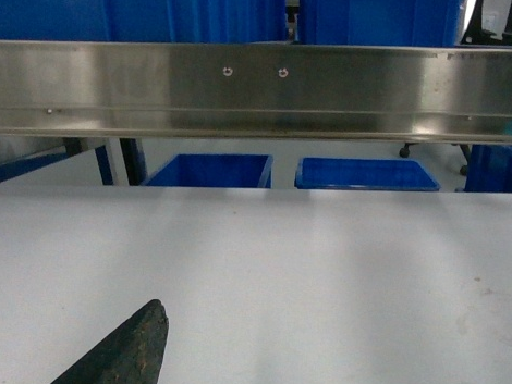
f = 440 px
To grasp the steel rail at pixel (303,93), the jaws have to slide left.
In the pointing direction, the distance still to close between the jaws and the steel rail at pixel (303,93) is fifteen inches.
